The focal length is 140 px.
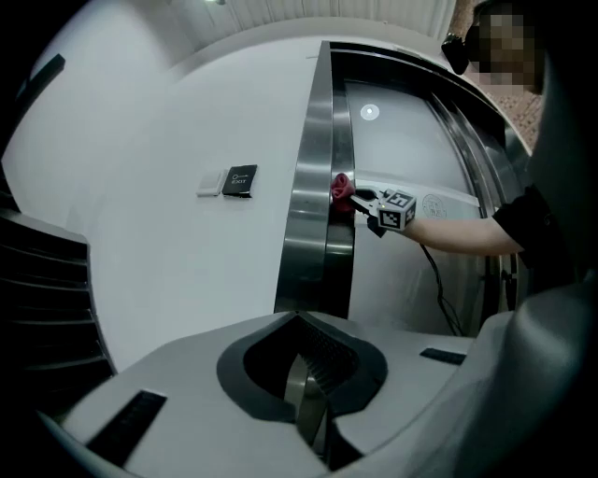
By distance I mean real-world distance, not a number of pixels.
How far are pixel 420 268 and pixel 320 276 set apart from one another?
428mm

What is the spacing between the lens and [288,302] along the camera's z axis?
0.228 meters

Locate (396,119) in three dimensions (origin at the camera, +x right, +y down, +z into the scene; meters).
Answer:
(0.556, -0.655, 0.573)

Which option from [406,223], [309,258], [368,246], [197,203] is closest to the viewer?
[309,258]

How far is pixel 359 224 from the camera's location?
1.514 feet

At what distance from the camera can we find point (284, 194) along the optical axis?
32.3cm

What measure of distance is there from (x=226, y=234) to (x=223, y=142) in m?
0.346

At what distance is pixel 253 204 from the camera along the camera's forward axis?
0.328m

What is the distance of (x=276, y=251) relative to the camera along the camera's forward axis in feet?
0.958

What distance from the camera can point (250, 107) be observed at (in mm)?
445

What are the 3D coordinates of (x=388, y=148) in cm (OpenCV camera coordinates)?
(41.1, -39.6, 52.7)

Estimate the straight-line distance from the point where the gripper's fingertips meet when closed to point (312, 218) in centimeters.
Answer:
16.9

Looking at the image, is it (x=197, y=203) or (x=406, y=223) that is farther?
(x=197, y=203)

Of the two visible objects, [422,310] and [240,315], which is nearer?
[240,315]

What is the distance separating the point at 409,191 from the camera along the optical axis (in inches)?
18.53

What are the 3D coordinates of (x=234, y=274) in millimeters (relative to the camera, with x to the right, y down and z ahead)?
(-143, 90, 292)

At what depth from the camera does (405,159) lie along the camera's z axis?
50.6cm

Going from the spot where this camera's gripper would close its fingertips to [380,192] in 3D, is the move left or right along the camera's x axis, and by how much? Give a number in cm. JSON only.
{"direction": "right", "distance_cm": 22.7}

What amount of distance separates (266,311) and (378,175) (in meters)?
0.598

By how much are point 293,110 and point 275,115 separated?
0.224 feet

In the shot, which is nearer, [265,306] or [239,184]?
[265,306]

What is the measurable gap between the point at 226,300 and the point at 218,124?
2.117 ft

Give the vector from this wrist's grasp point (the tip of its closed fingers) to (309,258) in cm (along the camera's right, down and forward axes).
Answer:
(1.1, -1.2, 13.2)

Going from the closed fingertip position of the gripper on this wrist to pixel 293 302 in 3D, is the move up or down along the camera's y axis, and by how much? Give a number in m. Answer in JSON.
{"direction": "down", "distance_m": 0.062}

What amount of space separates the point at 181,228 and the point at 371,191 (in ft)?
1.860

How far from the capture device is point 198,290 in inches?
11.57

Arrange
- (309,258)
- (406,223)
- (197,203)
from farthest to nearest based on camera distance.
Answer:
(197,203)
(406,223)
(309,258)
